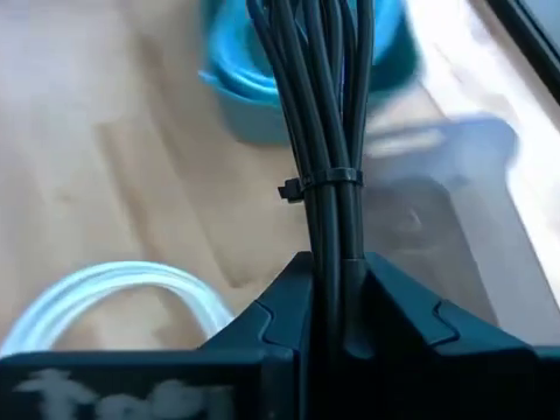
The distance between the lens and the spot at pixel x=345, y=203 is 0.10 m.
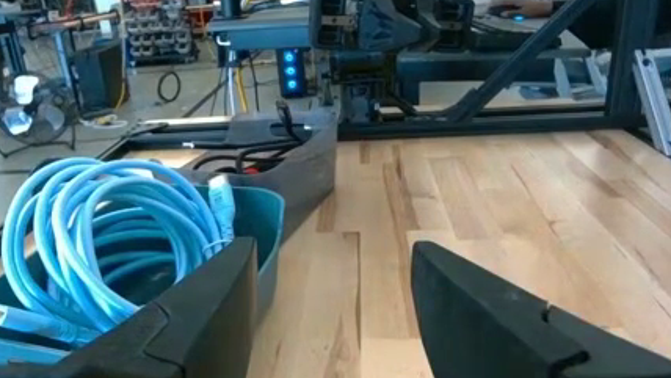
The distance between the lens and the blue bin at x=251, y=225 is 0.38 m.
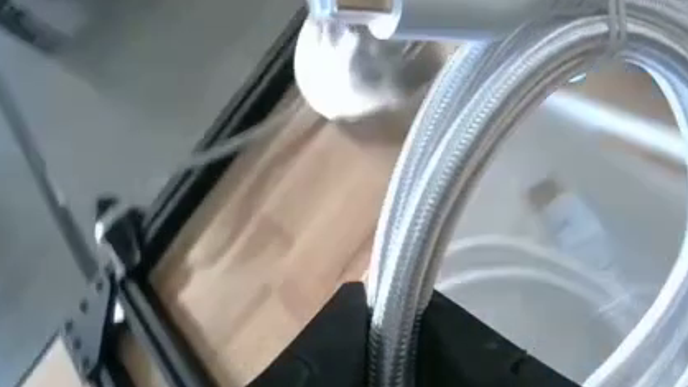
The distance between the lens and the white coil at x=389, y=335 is 0.09 m.
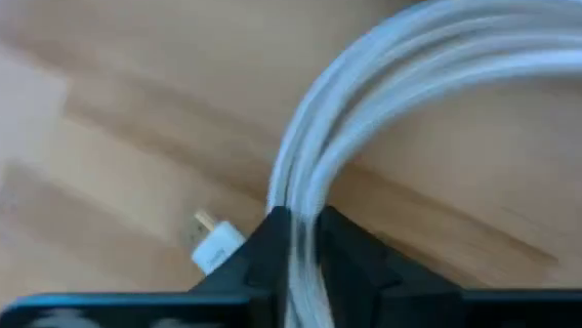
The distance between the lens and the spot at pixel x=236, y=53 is 0.11 m.
